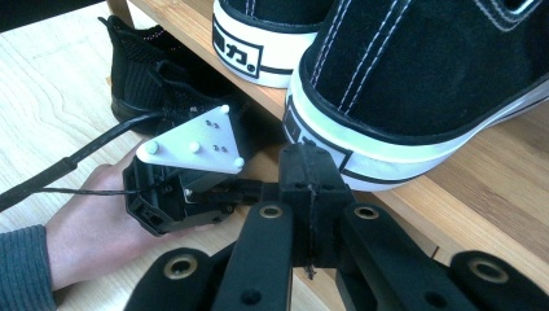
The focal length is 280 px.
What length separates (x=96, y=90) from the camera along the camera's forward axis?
1.239 ft

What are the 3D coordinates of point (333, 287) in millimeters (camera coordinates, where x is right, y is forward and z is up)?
(57, 270, -127)

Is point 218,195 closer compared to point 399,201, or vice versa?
point 399,201

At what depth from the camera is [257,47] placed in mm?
130

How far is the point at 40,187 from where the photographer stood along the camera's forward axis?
0.655ft

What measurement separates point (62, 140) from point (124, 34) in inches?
6.48

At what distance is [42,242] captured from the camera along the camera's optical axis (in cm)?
20.1

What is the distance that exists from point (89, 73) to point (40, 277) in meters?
0.298

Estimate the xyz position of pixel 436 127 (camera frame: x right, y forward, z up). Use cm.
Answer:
(5.9, 10.1, 1.0)

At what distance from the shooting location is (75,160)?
0.651 ft

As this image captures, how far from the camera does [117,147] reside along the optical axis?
333mm

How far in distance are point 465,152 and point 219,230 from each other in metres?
0.228

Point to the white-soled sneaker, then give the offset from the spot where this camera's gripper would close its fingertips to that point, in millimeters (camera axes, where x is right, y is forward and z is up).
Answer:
(414, 83), offset (38, -19, 30)

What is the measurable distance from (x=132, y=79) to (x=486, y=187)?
30.0 cm

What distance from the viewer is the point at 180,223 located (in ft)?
0.681

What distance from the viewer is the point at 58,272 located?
20.1 cm

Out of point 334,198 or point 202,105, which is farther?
point 202,105
